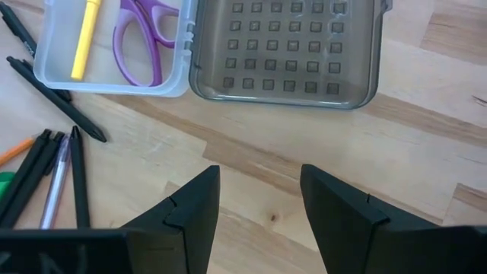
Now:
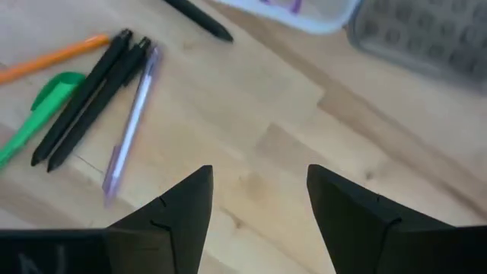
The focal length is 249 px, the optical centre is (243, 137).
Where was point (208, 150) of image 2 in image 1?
[116, 220]
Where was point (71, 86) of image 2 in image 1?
[5, 183]
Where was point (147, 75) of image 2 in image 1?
[60, 161]
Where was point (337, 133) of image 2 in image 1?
[229, 180]
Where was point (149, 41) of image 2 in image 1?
[62, 134]
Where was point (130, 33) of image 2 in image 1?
[49, 131]
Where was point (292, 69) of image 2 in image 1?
[175, 131]
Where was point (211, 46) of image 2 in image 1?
[110, 128]
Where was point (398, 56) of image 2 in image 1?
[258, 98]
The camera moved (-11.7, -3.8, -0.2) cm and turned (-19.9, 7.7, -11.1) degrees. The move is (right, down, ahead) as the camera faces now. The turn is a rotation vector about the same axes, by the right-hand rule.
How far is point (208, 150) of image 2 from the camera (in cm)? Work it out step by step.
Same point in image 1: (116, 220)
Lens distortion: small
Without the rotation = (116, 220) rotated by (19.9, -7.7, 11.1) degrees = (70, 104)
Shift in x = 70 - 208 = -138 px
Pixels from centre = 70 - 243 = -173 px
Depth = (focal length * move right - pixels from centre * move ahead) / shift = (249 * (-11.7) - (-173) * (-0.2)) / (-138) = (-2913.3 - 34.6) / (-138) = -2947.9 / (-138) = 21.4 cm
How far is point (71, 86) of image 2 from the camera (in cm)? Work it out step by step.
Same point in image 1: (5, 183)
Lens distortion: small
Without the rotation = (5, 183) rotated by (19.9, -7.7, 11.1) degrees = (-75, 36)
Shift in x = -75 - 71 = -146 px
Pixels from centre = -75 - 243 = -318 px
Depth = (focal length * move right - pixels from centre * move ahead) / shift = (249 * (-11.7) - (-318) * (-0.2)) / (-146) = (-2913.3 - 63.6) / (-146) = -2976.9 / (-146) = 20.4 cm
